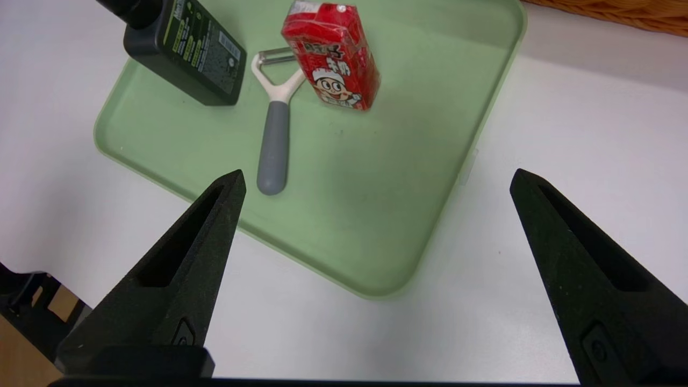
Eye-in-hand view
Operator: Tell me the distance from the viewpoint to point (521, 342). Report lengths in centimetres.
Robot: 23.5
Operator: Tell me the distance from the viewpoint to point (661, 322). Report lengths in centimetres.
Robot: 6.2
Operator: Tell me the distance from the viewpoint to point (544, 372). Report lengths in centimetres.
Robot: 22.8
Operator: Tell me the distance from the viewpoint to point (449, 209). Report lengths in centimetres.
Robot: 26.8
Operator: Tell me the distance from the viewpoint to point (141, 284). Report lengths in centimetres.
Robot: 7.2
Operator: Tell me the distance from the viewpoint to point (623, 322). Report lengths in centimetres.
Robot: 6.4
